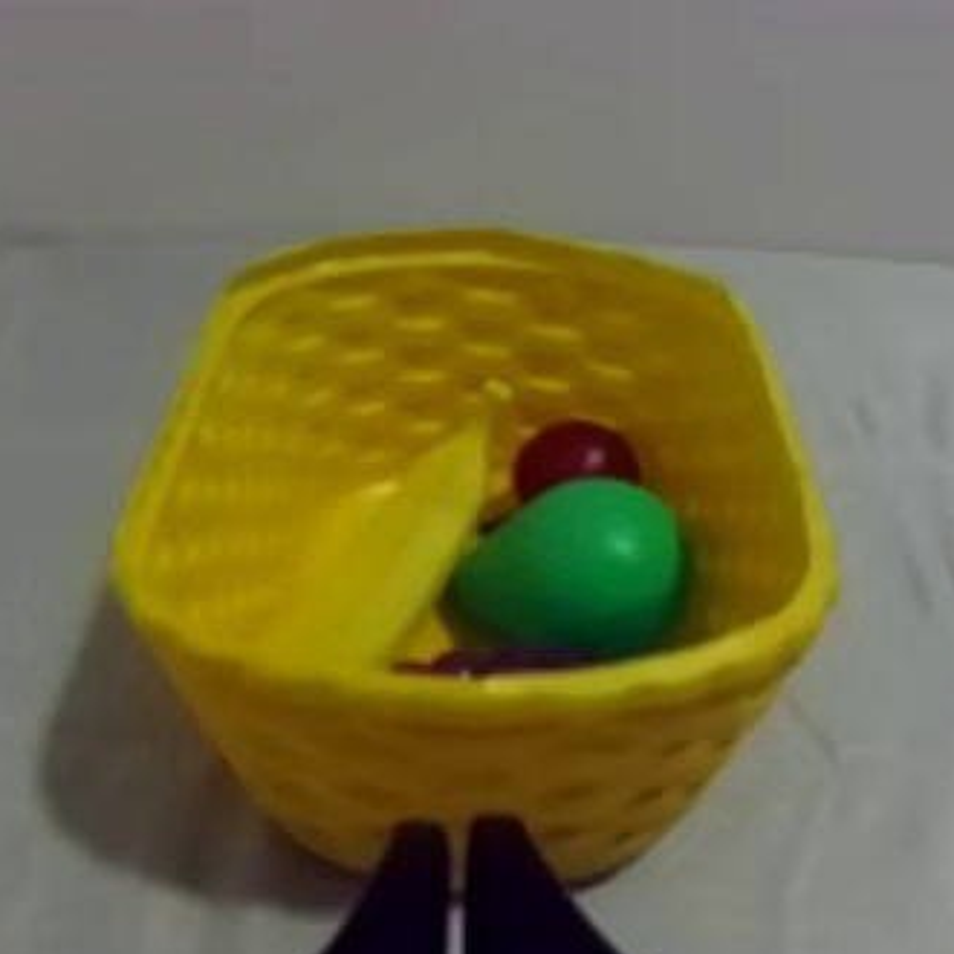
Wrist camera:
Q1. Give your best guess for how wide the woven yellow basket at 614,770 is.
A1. 18.0 centimetres.

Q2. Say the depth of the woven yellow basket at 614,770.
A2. 26.2 centimetres.

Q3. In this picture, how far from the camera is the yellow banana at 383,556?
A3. 37.6 centimetres.

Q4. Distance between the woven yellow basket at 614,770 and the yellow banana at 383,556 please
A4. 13.9 centimetres.

